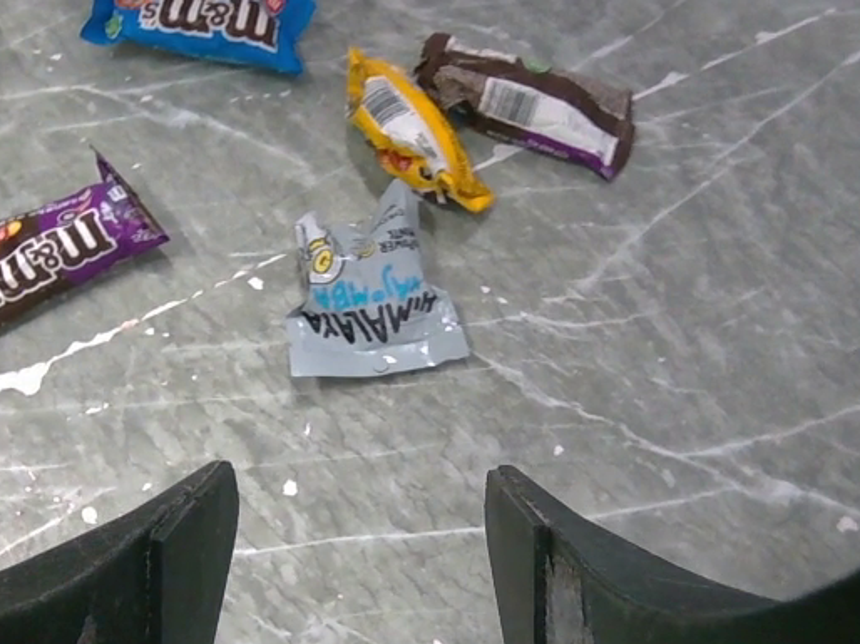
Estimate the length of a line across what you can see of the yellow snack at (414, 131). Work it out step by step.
Actual span: about 3.9 cm
Opposite edges: (379, 155), (441, 113)
Span in pixels = sqrt((441 - 379)^2 + (155 - 113)^2) = 75 px
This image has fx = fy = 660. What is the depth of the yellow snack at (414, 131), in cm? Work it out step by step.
Distance = focal length * actual span / span in pixels = 660 * 3.9 / 75 = 34.3 cm
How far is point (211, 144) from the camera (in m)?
0.379
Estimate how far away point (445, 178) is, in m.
0.335
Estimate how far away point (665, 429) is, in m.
0.326
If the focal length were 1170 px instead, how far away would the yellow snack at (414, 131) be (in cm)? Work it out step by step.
Distance = focal length * actual span / span in pixels = 1170 * 3.9 / 75 = 60.8 cm
